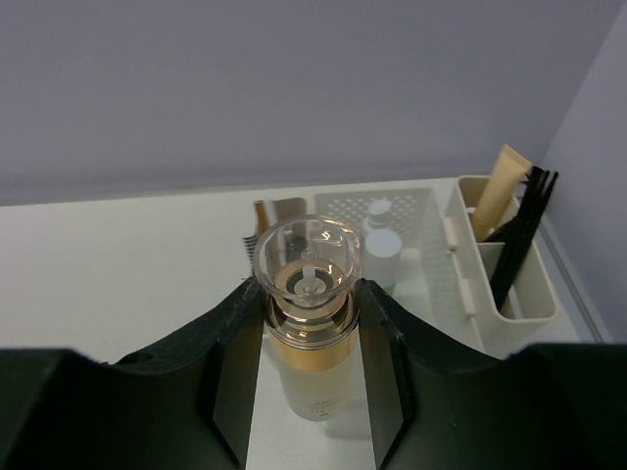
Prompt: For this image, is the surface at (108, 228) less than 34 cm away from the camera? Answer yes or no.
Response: no

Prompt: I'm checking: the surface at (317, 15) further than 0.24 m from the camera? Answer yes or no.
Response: yes

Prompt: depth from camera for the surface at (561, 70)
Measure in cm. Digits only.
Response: 43.9

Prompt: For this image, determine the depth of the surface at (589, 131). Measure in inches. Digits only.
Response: 17.3

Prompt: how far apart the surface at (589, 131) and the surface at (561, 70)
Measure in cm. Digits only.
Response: 7.8

